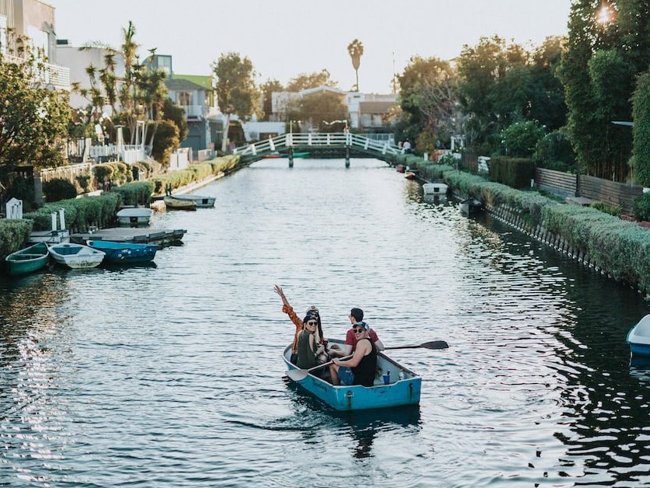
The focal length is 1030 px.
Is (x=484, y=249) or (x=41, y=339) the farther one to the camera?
(x=484, y=249)

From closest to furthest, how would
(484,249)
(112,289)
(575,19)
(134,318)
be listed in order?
1. (134,318)
2. (112,289)
3. (484,249)
4. (575,19)

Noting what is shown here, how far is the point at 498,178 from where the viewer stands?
6648cm

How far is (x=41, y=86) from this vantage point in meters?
63.0

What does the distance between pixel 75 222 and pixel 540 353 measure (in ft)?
99.8

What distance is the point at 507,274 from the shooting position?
3666 cm

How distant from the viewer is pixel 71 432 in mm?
18232

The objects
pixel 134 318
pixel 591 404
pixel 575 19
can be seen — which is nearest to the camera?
pixel 591 404

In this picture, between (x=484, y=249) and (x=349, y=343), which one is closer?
(x=349, y=343)

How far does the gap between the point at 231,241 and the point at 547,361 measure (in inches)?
1069

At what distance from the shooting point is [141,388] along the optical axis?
834 inches

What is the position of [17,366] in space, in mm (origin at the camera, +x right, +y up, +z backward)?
(-6917, -2752, -23239)

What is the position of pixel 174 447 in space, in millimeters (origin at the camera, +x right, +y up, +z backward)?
(-2528, -3421, -17308)

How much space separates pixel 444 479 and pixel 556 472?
5.74ft

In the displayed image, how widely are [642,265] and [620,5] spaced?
22257 millimetres

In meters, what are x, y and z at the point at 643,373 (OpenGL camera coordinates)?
(6.76, -2.74, -21.81)

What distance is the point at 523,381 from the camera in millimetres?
21252

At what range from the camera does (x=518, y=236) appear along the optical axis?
4842cm

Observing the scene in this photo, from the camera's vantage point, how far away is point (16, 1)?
65.9m

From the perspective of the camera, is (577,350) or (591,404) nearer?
(591,404)

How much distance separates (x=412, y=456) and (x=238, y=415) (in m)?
3.85

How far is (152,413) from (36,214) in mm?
26817

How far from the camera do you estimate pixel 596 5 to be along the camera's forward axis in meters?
51.8
